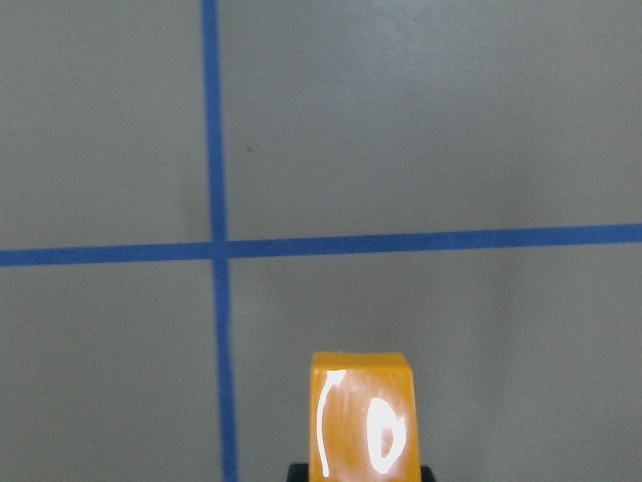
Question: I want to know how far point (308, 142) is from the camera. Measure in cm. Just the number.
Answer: 26.2

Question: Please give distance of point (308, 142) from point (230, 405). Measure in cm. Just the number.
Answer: 15.6

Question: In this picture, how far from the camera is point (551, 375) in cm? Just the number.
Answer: 24.7

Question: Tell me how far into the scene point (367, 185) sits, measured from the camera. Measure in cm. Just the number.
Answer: 25.8

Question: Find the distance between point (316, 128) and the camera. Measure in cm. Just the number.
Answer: 26.2

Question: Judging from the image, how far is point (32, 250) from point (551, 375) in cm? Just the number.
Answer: 30.5

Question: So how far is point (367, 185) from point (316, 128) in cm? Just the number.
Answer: 4.4

